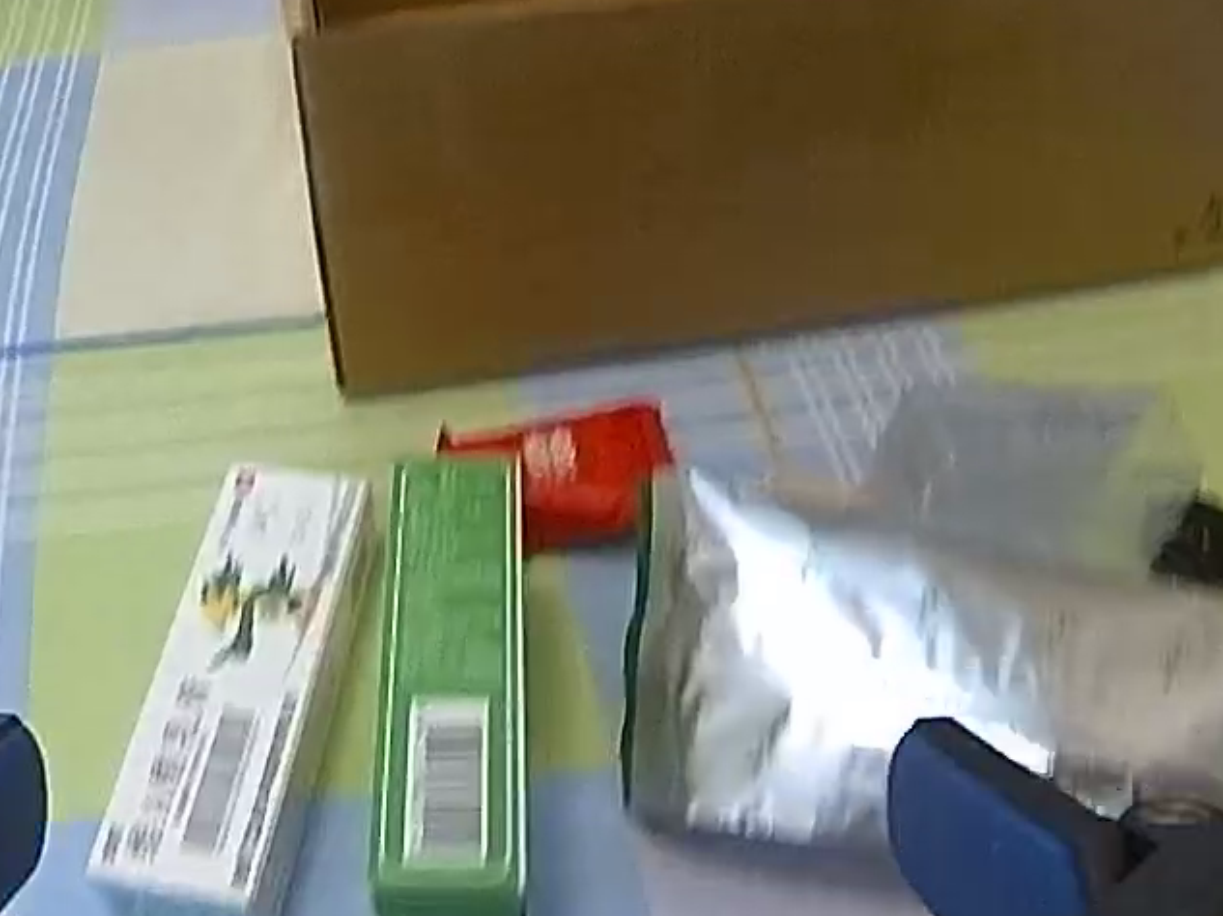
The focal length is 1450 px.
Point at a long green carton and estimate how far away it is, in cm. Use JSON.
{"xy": [453, 719], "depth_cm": 29.1}
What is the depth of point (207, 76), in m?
0.558
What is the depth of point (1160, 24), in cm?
37.9
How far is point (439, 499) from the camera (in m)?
0.335
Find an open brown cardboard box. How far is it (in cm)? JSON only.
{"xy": [791, 120], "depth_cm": 38.3}
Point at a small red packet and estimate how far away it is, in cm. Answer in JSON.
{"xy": [588, 468], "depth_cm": 38.9}
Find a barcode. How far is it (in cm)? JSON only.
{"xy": [213, 789], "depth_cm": 31.3}
